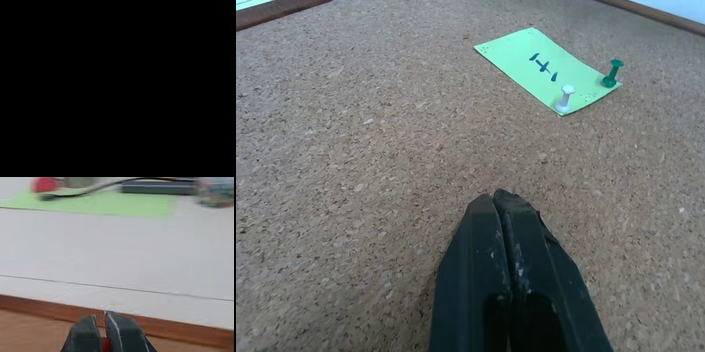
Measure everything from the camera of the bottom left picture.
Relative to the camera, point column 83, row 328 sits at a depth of 7.9cm.
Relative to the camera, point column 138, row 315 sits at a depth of 24.5cm.
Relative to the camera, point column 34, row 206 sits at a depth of 45.2cm.
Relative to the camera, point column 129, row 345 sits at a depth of 7.2cm.
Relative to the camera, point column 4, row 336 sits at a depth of 20.4cm.
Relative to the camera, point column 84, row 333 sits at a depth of 7.6cm.
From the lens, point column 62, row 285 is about 27.1cm away.
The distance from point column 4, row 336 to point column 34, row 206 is 29.5cm.
